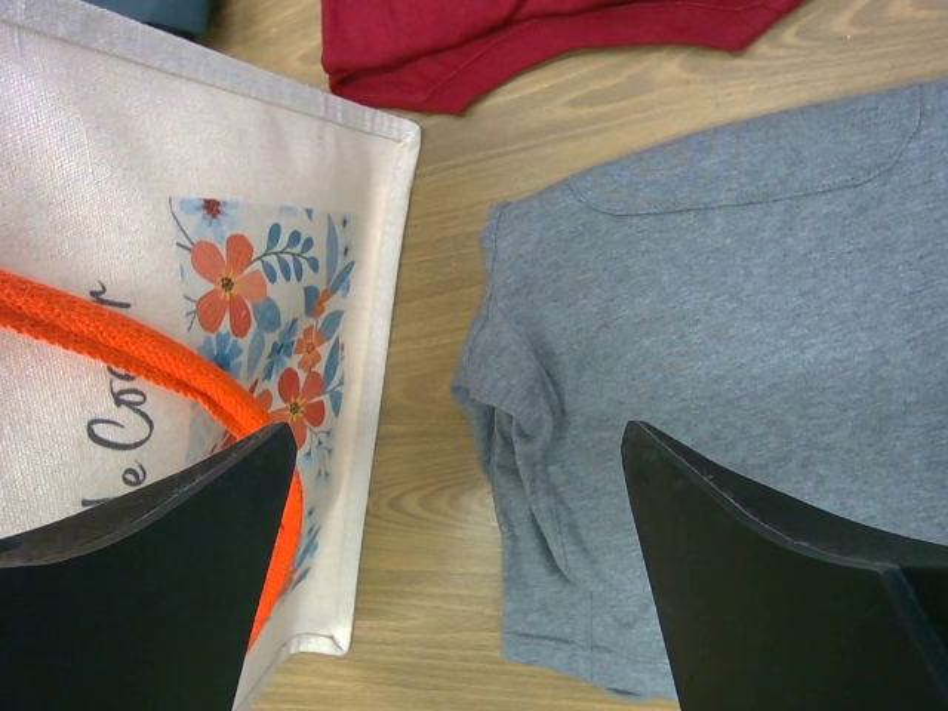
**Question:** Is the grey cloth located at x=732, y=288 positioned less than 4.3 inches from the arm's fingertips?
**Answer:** no

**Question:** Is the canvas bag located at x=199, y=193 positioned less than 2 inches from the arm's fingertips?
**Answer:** no

